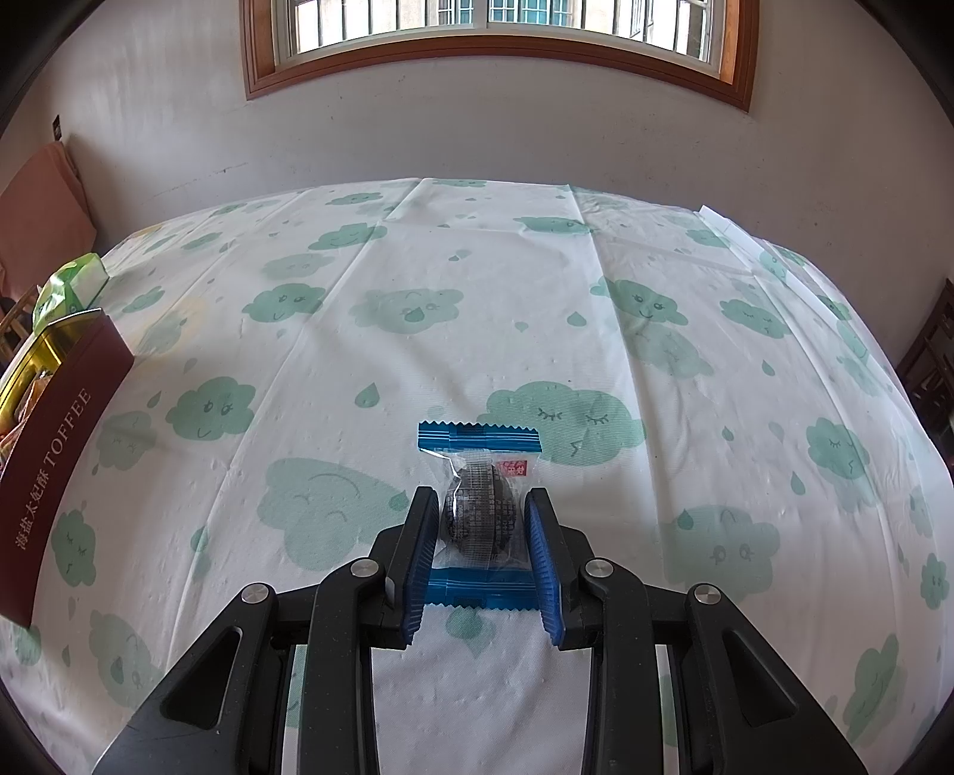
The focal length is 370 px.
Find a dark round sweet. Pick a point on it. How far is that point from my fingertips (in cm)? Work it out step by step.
Where the fingertips would meet: at (481, 505), depth: about 12.9 cm
Dark round sweet: at (478, 501), depth: about 11.0 cm
Ahead = object depth - fingertip depth = 11.0 - 12.9 = -1.9 cm
Right of the fingertips: about -0.1 cm
Down from the fingertips: about -0.6 cm
Straight-line distance = sqrt(ahead^2 + right^2 + down^2) = sqrt((-1.9)^2 + (-0.1)^2 + (-0.6)^2) = 2.0 cm
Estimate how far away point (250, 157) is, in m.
0.898
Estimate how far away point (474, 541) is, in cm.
10.7
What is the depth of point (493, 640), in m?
0.100
